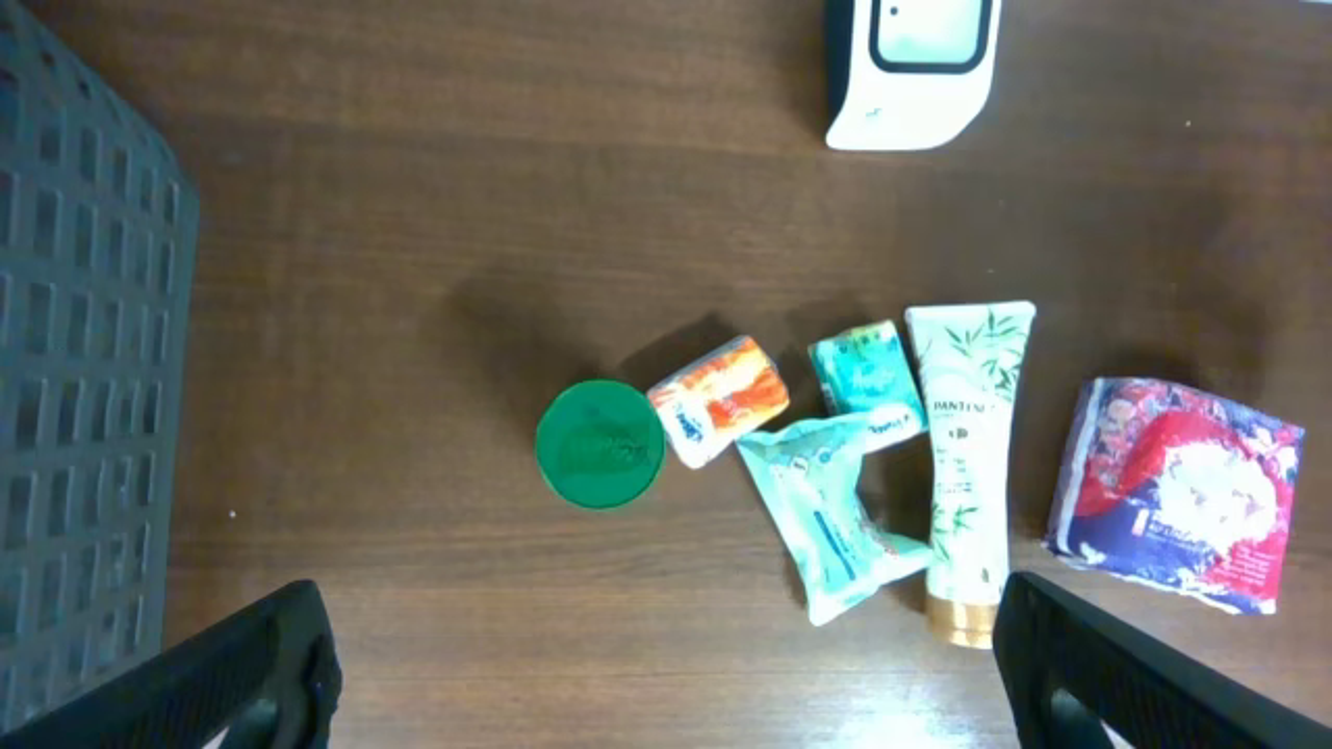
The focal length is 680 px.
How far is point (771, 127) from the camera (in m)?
0.447
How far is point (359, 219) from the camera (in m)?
0.409
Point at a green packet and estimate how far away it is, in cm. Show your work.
Location: (854, 558)
Endpoints: (801, 421), (873, 594)
Size in the image = √((873 − 801)² + (594 − 421)²) = 187 px
Physical size ≈ 11.2 cm
Distance from the camera = focal length × physical size / size in the image = 680 × 11.2 / 187 = 40.7 cm
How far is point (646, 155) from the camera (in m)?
0.435
